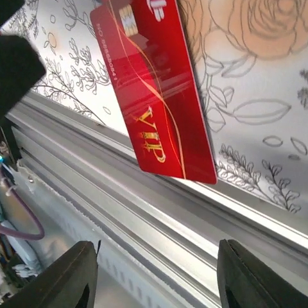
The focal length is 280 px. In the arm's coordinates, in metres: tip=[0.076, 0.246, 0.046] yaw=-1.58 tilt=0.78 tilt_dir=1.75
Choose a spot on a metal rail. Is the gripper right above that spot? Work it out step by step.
Metal rail: at (164, 199)
Spot straight below the gripper: (229, 195)
Offset right in the image ≈ -0.040 m
Offset up in the image ≈ -0.027 m
Image right, in the arm's axes = (cos(yaw), sin(yaw)) = (cos(-1.58), sin(-1.58)) = (-0.009, -1.000)
Image up, in the arm's axes = (-sin(yaw), cos(yaw)) = (1.000, -0.009)
Move = offset right * image right + offset up * image up = -0.040 * (-0.009, -1.000) + (-0.027) * (1.000, -0.009) = (-0.027, 0.040) m
Target = tip + move = (0.076, 0.246) + (-0.027, 0.040) = (0.049, 0.286) m
Distance to move = sqrt((-0.027)^2 + 0.040^2) = 0.048 m
Lined up (within 0.02 m)? 0.048 >= 0.02, so no
